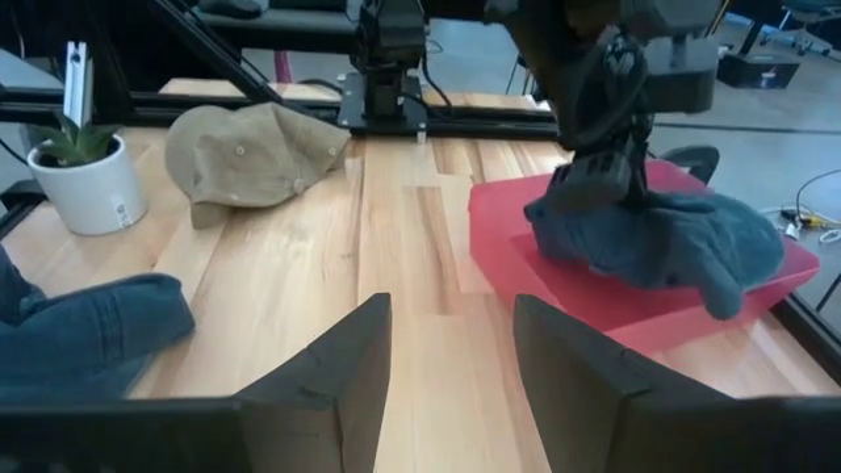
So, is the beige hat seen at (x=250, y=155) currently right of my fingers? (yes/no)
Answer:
no
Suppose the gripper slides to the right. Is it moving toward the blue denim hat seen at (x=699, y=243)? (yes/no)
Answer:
yes
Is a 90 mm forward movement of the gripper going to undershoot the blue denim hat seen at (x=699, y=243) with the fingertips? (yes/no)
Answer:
yes
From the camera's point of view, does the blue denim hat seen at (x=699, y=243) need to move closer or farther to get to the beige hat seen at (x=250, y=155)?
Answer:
farther
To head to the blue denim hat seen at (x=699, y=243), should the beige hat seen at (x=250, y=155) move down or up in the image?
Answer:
down
